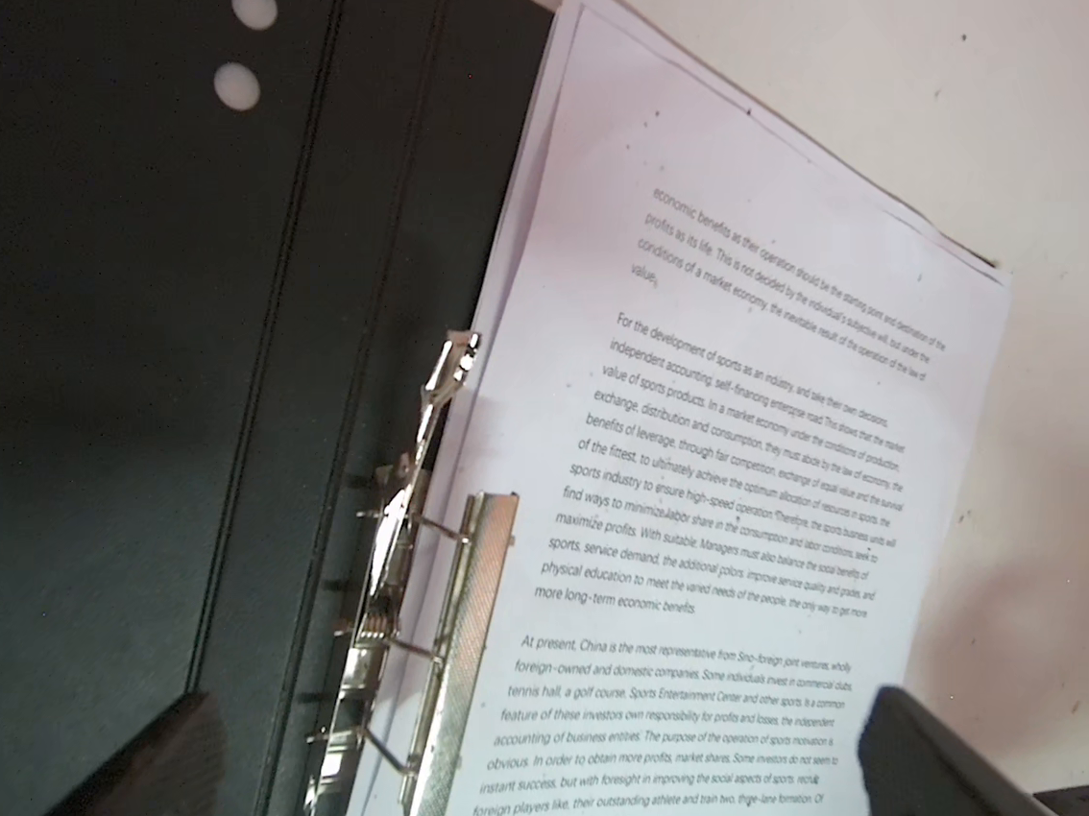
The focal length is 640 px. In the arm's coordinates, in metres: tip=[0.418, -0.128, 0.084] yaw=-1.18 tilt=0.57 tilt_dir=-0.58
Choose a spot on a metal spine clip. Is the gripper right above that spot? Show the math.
Metal spine clip: at (483, 536)
Spot straight below the gripper: (396, 566)
Gap right in the picture ≈ 0.013 m
Gap up in the picture ≈ 0.012 m
Picture right, in the arm's axes = (cos(yaw), sin(yaw)) = (cos(-1.18), sin(-1.18)) = (0.381, -0.925)
Picture up, in the arm's axes = (-sin(yaw), cos(yaw)) = (0.925, 0.381)
Move = gap right · picture right + gap up · picture up = 0.013 · (0.381, -0.925) + 0.012 · (0.925, 0.381) = (0.016, -0.007) m
Goal = tip + move = (0.418, -0.128) + (0.016, -0.007) = (0.434, -0.135) m
Length of the move = √(0.016² + (-0.007)²) = 0.017 m
Lined up (within 0.02 m)? 0.017 < 0.02, so yes
